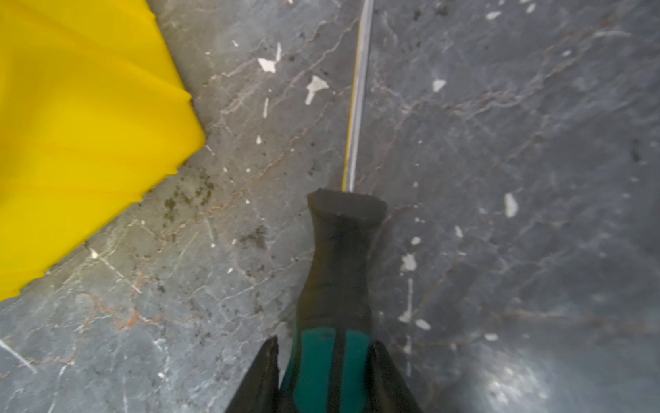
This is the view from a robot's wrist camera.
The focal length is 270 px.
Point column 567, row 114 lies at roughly three inches from the camera.
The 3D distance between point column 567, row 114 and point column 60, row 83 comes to six inches.
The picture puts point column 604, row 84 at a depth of three inches.
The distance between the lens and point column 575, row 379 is three inches.
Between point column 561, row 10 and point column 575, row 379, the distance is four inches.
